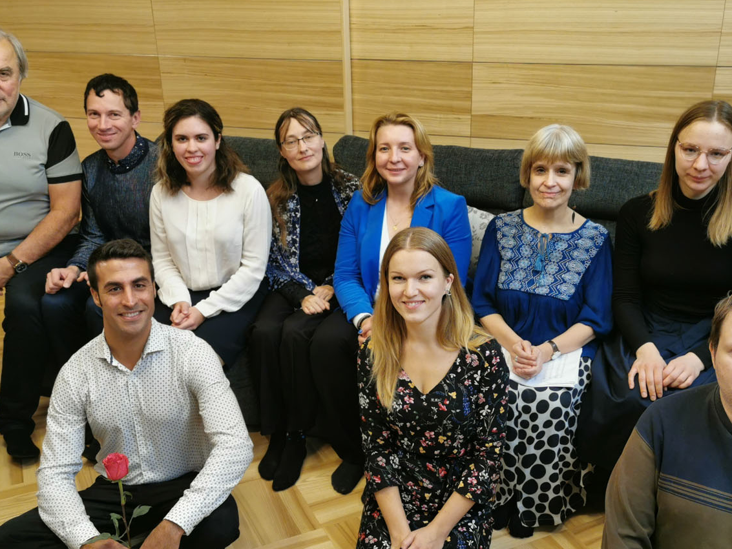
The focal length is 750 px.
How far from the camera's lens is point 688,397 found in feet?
5.04

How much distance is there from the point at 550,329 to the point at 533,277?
0.18m

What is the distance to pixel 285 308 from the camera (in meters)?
2.80

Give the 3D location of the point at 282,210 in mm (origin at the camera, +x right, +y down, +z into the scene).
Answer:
(-314, -241, 2851)

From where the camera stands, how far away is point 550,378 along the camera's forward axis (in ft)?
7.37

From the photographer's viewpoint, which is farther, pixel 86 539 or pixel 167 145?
pixel 167 145

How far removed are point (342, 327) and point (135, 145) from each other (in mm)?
1116

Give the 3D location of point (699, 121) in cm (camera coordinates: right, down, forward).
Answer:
(95, -44, 213)

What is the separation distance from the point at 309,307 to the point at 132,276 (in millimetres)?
890

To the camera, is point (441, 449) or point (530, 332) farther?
point (530, 332)

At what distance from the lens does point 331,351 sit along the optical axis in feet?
8.25

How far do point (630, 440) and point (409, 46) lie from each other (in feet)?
7.51

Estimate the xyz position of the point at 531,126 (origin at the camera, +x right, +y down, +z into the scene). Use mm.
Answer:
(716, -637, 3243)

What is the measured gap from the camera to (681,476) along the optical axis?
1.49 metres

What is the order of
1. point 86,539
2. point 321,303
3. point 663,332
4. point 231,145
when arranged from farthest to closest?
point 231,145
point 321,303
point 663,332
point 86,539

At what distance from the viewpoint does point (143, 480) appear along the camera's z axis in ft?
6.92

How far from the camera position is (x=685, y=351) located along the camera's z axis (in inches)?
87.0

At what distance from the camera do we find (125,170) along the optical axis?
9.58ft

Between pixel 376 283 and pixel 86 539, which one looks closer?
pixel 86 539

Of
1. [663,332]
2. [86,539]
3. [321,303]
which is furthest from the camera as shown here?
[321,303]

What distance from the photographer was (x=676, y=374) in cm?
208

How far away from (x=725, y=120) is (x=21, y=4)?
3.59 meters

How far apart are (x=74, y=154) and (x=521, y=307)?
180cm
